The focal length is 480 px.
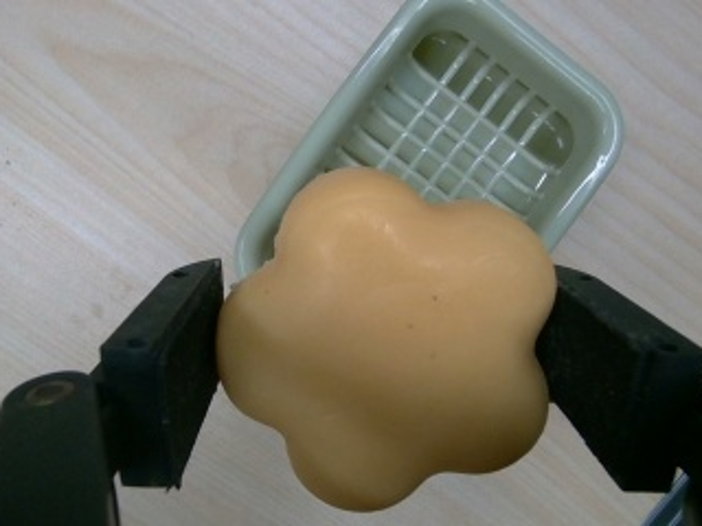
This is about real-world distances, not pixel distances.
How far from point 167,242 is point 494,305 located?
0.14 m

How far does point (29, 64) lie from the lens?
17.7cm

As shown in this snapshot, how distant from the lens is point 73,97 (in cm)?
17.9

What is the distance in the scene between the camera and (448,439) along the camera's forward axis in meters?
0.08

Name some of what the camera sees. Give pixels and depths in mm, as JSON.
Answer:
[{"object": "orange flower-shaped soap", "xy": [391, 338], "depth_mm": 79}, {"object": "pale green soap dish", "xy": [481, 121], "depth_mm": 177}]

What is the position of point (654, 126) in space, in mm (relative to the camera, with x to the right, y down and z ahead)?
(122, -55, 195)

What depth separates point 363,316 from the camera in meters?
0.08

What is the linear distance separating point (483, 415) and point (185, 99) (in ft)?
0.53

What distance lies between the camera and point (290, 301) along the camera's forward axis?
0.08m

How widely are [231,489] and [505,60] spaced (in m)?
0.20

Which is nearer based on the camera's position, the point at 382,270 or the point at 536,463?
the point at 382,270

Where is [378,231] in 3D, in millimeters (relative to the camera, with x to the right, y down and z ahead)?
(4, -5, 78)

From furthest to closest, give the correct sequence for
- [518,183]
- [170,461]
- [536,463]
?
[536,463] → [518,183] → [170,461]

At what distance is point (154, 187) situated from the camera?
7.22 inches

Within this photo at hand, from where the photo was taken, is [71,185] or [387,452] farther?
[71,185]

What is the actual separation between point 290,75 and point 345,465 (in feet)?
0.49

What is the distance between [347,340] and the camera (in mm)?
79

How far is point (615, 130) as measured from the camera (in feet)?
0.53
